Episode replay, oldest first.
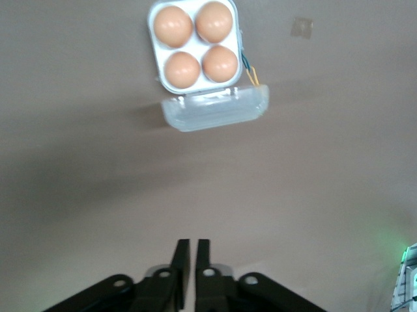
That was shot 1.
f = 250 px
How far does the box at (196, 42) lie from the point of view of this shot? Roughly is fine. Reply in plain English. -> The box at (196, 42) has a depth from the camera of 292 millimetres.
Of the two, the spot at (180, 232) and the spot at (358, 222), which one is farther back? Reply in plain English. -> When the spot at (180, 232) and the spot at (358, 222) are compared by camera distance, the farther is the spot at (358, 222).
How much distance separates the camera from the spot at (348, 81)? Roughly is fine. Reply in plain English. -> The camera sees the spot at (348, 81) at a depth of 381 millimetres.
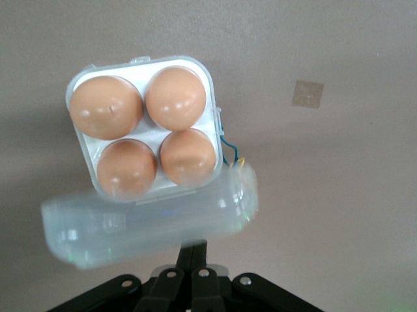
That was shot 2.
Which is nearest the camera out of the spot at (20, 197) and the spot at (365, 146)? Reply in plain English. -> In the comparison between the spot at (20, 197) and the spot at (365, 146), the closer to the camera is the spot at (20, 197).
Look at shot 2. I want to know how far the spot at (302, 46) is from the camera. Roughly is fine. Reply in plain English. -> From where the picture was taken, the spot at (302, 46) is about 226 millimetres away.
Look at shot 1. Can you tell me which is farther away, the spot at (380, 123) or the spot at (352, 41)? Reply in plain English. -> Given the spot at (380, 123) and the spot at (352, 41), the farther one from the lens is the spot at (380, 123).
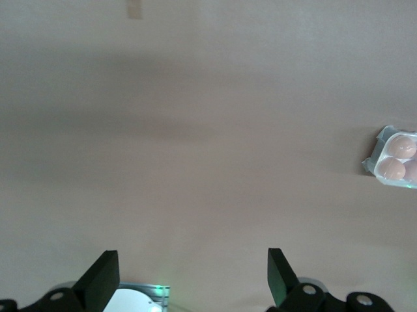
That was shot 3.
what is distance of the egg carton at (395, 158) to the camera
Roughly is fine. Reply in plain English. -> From the viewpoint of this photo, the egg carton at (395, 158) is 472 millimetres away.
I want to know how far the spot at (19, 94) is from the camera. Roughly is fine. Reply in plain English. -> The picture puts the spot at (19, 94) at a depth of 451 millimetres.
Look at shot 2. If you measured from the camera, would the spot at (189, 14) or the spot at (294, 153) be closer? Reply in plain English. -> Between the spot at (189, 14) and the spot at (294, 153), the one more in the foreground is the spot at (189, 14).
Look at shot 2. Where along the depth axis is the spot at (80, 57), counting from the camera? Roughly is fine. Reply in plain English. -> The depth at the spot at (80, 57) is 193 millimetres.
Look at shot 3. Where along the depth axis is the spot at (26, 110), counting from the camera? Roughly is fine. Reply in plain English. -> The camera sees the spot at (26, 110) at a depth of 464 millimetres.
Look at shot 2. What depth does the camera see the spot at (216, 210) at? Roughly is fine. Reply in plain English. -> The spot at (216, 210) appears at a camera distance of 191 millimetres.
